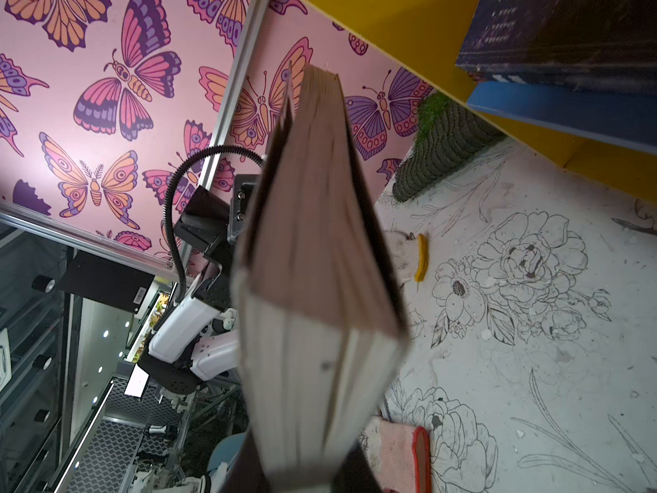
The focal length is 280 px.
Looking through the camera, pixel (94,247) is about 69.0 cm away.
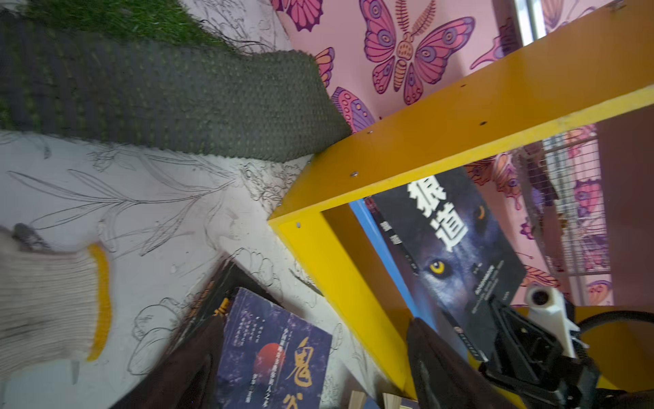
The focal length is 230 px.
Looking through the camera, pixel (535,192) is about 41.9 cm away.
